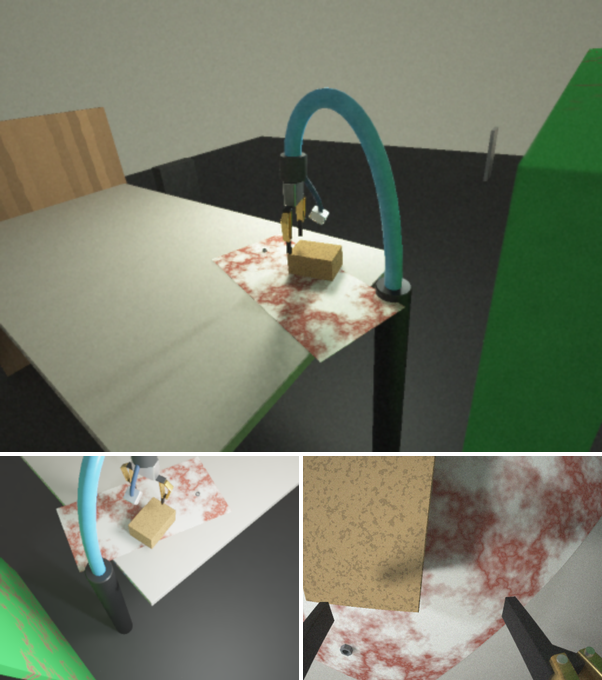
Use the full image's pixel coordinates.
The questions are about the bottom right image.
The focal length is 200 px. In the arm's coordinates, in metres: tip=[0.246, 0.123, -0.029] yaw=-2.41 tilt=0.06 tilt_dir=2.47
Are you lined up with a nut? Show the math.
Nut: at (346, 652)
Going straight down, the gripper lands at: (416, 580)
Error right in the image ≈ -0.113 m
Error up in the image ≈ -0.153 m
Image right, in the arm's axes = (cos(yaw), sin(yaw)) = (cos(-2.41), sin(-2.41)) = (-0.744, -0.668)
Image up, in the arm's axes = (-sin(yaw), cos(yaw)) = (0.668, -0.744)
Move = error right · image right + error up · image up = -0.113 · (-0.744, -0.668) + (-0.153) · (0.668, -0.744) = (-0.018, 0.189) m
Target = tip + move = (0.246, 0.123) + (-0.018, 0.189) = (0.228, 0.312) m
Length of the move = √((-0.018)² + 0.189²) = 0.190 m
Lined up (within 0.02 m)? 0.190 ≥ 0.02, so no
